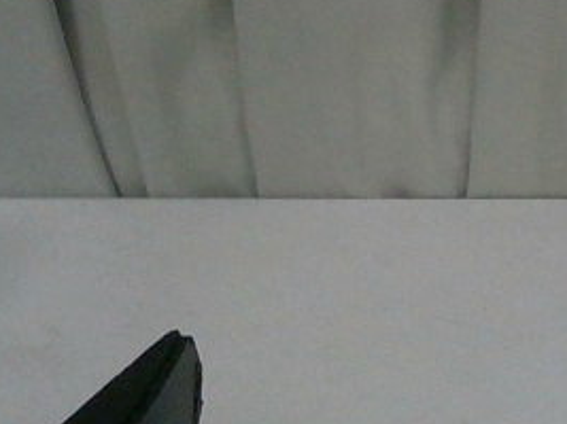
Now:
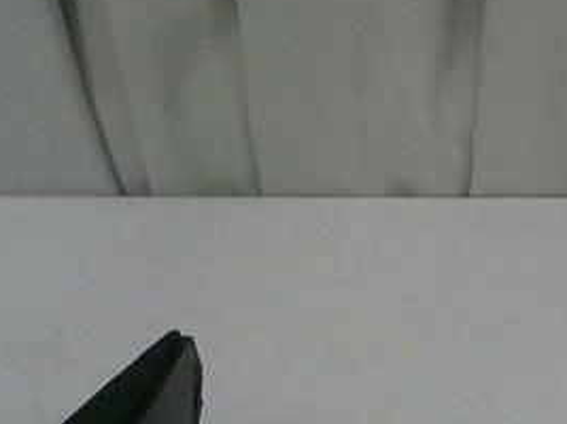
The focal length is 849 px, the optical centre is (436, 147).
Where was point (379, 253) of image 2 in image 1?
[376, 255]
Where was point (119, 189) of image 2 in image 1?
[116, 191]
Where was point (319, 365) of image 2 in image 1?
[316, 367]
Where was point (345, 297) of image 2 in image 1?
[342, 299]
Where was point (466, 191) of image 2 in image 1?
[463, 193]
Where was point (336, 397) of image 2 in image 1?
[333, 399]
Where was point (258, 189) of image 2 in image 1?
[254, 191]
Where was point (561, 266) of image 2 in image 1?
[558, 267]
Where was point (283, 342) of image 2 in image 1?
[280, 344]
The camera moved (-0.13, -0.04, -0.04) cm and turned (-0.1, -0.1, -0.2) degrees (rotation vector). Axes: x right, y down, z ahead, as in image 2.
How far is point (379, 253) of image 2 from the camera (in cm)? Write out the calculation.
Same point in image 1: (376, 255)
Lens distortion: small
Without the rotation = (376, 255) rotated by (0.1, 0.1, 0.2) degrees = (377, 253)
Shift in x = 377 - 379 = -2 px, too small to triangulate
Estimated depth: about 51.4 cm
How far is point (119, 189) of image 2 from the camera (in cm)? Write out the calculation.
Same point in image 1: (116, 191)
Lens distortion: small
Without the rotation = (116, 191) rotated by (0.1, 0.1, 0.2) degrees = (118, 188)
Shift in x = 118 - 119 = -1 px, too small to triangulate
Estimated depth: about 56.5 cm
